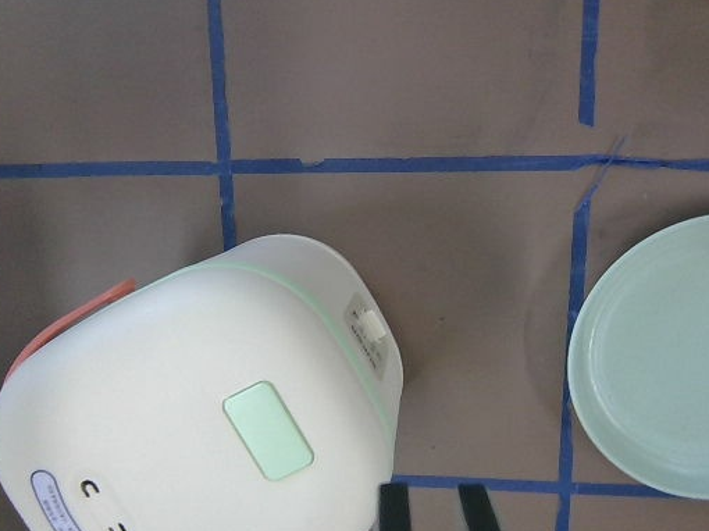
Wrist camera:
Going by depth from the camera, is point (121,293) the nearer one relative to point (534,228)? True or false?
Answer: True.
Relative to point (57,356), how far back does point (413,97) sit? [inches] Just the number.
Answer: 4.8
How much distance separates the camera from point (492,513)? [inches] Just the number.
Answer: 5.5
